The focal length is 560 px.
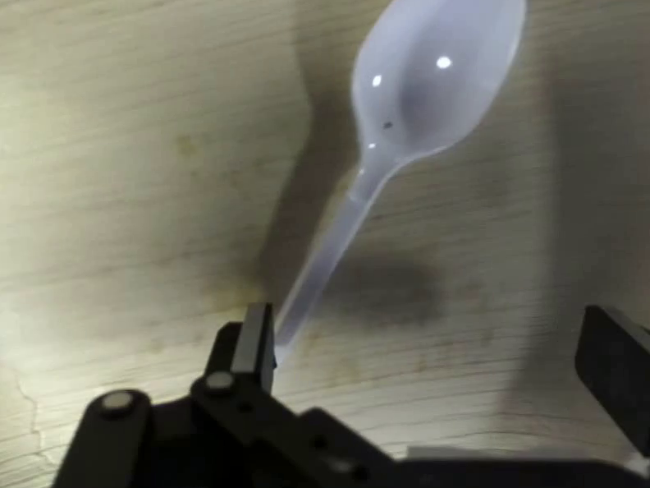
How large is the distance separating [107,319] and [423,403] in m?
0.105

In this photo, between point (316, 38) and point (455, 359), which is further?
point (455, 359)

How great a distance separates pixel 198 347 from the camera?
0.174 m

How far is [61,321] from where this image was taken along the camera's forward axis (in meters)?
0.166

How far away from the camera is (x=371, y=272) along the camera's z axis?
0.177 meters

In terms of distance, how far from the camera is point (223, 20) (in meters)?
0.158

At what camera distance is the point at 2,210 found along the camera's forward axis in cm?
15.8

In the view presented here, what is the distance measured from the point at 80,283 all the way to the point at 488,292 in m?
0.127

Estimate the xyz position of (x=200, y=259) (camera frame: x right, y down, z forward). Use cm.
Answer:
(-3.8, 0.5, 16.9)

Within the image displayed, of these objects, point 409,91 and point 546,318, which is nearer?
point 409,91

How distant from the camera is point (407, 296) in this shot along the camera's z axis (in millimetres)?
180

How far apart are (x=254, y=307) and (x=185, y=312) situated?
30 mm

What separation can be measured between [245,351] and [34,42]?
10.2 centimetres

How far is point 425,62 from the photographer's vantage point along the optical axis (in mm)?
156

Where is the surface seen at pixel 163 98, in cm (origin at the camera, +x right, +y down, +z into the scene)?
(-4.6, -4.1, 15.9)

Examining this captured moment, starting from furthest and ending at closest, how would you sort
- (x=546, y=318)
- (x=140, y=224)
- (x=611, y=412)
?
(x=546, y=318) → (x=140, y=224) → (x=611, y=412)

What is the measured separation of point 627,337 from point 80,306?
0.489 ft

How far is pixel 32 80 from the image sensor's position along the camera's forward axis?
0.153m

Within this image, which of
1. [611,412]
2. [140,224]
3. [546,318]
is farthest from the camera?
[546,318]

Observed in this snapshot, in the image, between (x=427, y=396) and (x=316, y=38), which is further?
(x=427, y=396)

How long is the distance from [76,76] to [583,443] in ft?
0.636

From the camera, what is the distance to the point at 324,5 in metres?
0.160

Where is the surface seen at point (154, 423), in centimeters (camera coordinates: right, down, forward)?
(-3.3, 3.5, 10.8)
